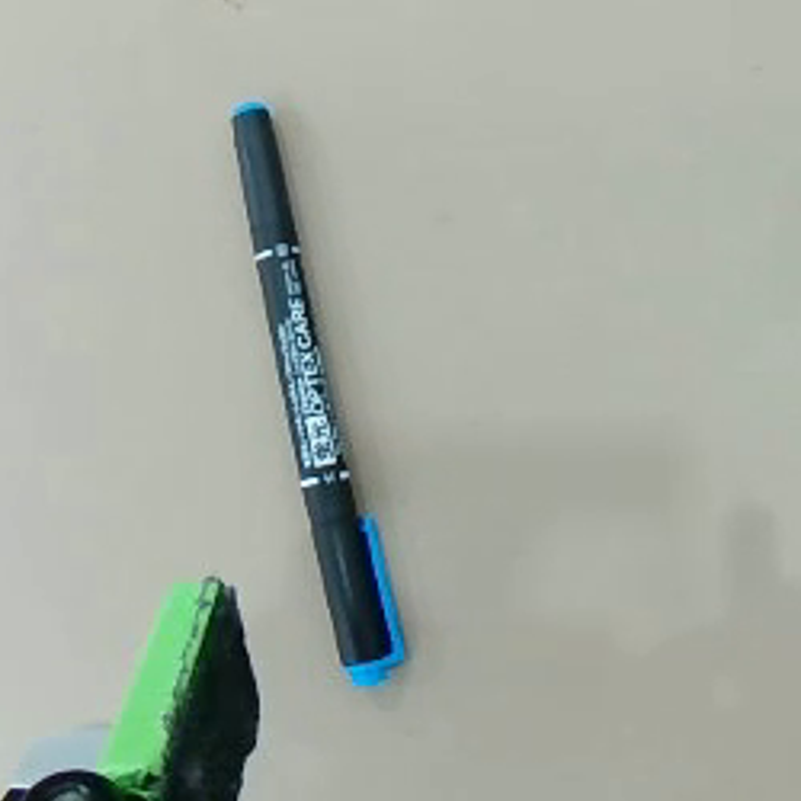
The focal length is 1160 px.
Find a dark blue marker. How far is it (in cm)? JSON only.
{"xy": [305, 395], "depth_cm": 24.8}
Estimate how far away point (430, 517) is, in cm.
25.1
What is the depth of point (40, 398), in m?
0.269
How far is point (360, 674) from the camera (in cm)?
24.2
